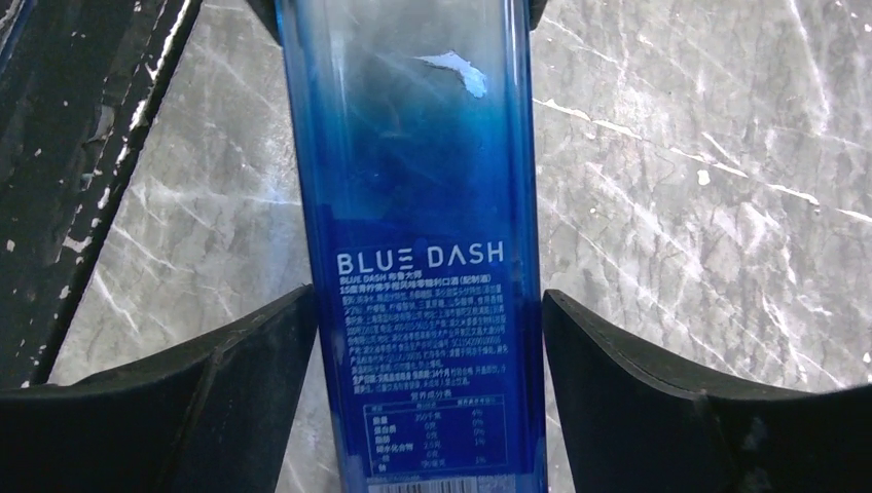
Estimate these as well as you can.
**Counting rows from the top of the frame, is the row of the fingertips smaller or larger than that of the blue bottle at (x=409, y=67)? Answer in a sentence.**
The row number is larger for the fingertips.

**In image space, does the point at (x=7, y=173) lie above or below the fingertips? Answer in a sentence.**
In the shot, the point at (x=7, y=173) is above the fingertips.

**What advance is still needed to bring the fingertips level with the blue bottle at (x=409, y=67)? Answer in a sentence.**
Depth-wise, along the approach, the blue bottle at (x=409, y=67) lies in front of the fingers by 0.018 metres.

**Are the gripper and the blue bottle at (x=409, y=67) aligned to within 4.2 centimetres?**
No

